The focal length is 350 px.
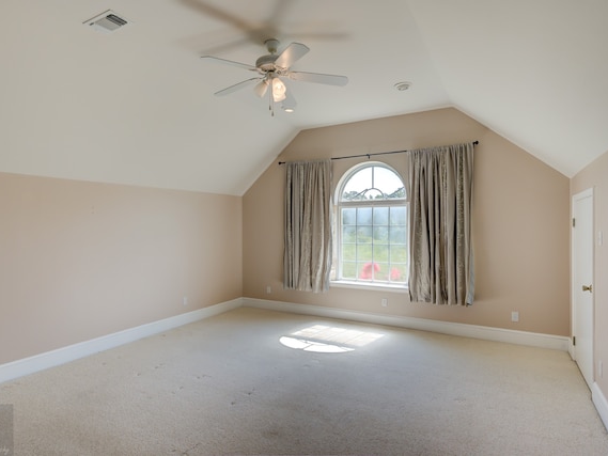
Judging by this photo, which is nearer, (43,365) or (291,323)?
(43,365)

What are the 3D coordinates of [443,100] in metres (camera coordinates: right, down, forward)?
(1.75, -1.59, 4.47)

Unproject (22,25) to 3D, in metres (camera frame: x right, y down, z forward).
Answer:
(-1.92, -1.38, 2.36)

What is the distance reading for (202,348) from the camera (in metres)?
4.18

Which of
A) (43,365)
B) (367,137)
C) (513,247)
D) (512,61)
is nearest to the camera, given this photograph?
(512,61)

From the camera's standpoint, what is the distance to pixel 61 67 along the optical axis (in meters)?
2.77

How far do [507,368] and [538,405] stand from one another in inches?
28.8

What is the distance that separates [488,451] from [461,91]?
10.6 ft

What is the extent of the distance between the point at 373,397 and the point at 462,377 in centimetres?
101

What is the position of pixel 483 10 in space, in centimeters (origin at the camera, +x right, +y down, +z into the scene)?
(99, -121, 199)

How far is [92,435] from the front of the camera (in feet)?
7.98

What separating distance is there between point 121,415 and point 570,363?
433 cm

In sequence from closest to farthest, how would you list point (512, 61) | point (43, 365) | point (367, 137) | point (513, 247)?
point (512, 61) → point (43, 365) → point (513, 247) → point (367, 137)

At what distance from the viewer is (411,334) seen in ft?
15.5

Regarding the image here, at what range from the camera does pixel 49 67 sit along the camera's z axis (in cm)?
272

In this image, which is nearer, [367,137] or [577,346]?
[577,346]

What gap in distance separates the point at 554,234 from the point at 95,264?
5.37 meters

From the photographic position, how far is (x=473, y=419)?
8.91ft

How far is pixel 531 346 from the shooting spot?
430 cm

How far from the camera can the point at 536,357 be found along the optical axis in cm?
397

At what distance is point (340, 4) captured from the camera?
245cm

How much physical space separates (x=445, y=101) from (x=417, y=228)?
5.39ft

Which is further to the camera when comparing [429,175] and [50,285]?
[429,175]
